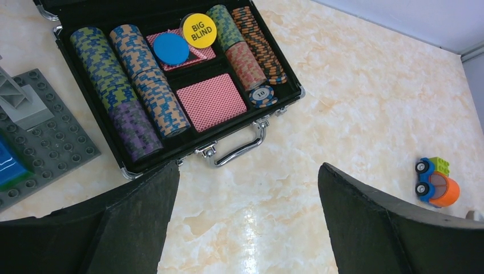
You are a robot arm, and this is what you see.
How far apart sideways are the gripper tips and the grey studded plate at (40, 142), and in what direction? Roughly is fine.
Left by 9 in
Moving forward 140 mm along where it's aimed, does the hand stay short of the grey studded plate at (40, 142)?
No
